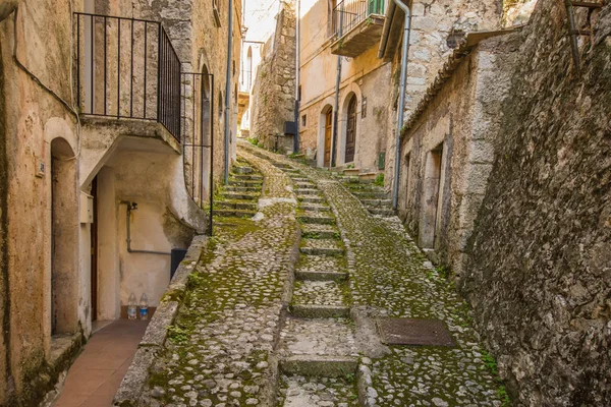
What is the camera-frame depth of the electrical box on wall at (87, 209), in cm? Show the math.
Opposite edges: (85, 192), (85, 223)
Physical size across the view ≈ 36.4 cm
Apparent size = 223 − 192 = 31 px
Focal length ≈ 400 px
Depth = focal length × physical size ÷ apparent size = 400 × 36.4 ÷ 31 = 469.7 cm
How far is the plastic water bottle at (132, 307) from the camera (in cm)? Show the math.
Opposite edges: (133, 292), (131, 319)
Physical size across the view ≈ 39.2 cm
Apparent size = √((133 − 131)² + (319 − 292)²) = 27 px
Depth = focal length × physical size ÷ apparent size = 400 × 39.2 ÷ 27 = 580.7 cm
